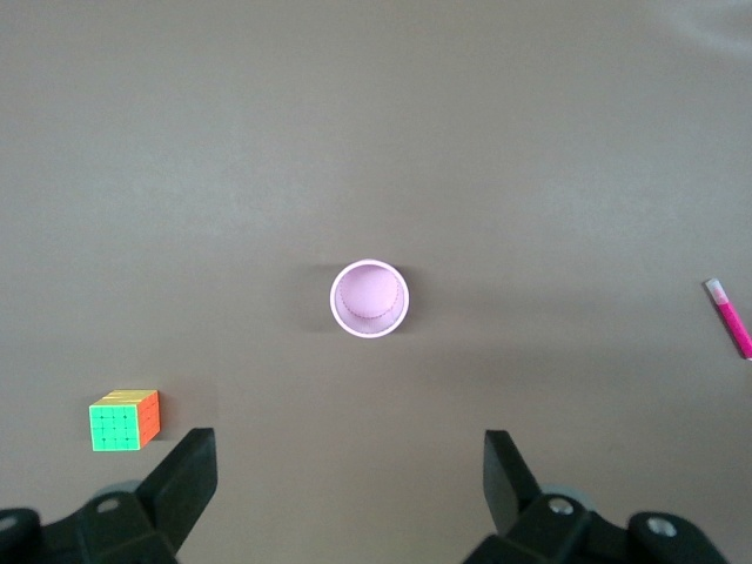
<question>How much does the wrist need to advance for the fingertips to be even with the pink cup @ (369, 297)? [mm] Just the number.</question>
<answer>447</answer>
